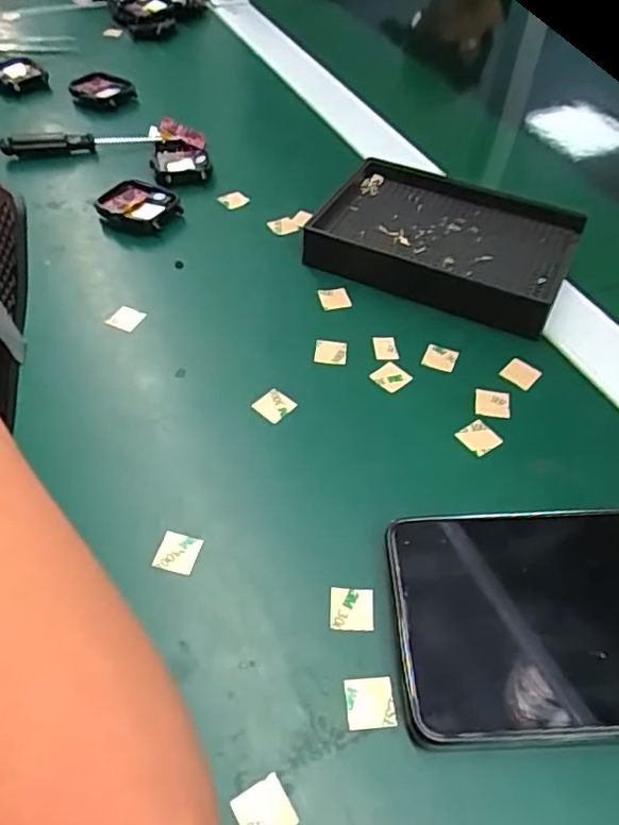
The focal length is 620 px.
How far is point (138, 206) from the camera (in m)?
0.37
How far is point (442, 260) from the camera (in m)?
0.34
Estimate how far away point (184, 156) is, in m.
0.40
